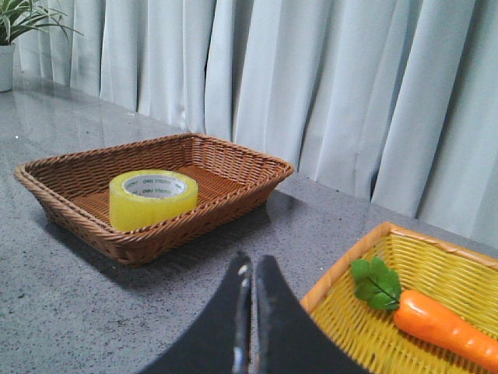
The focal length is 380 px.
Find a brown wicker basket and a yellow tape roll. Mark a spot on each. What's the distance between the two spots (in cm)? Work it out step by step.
Brown wicker basket: at (236, 177), depth ~ 66.3 cm
Yellow tape roll: at (134, 200), depth ~ 44.1 cm
Offset in the image plane ~ 11.2 cm
Depth offset = 66.3 - 44.1 = 22.2 cm
Straight-line distance = sqrt(offset in the image plane**2 + depth offset**2) = sqrt(11.2**2 + 22.2**2) = 24.9 cm
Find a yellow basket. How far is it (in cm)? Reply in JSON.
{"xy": [459, 276], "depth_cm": 41.3}
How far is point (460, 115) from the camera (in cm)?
58.4
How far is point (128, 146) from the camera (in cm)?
61.0
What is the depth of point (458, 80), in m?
0.577
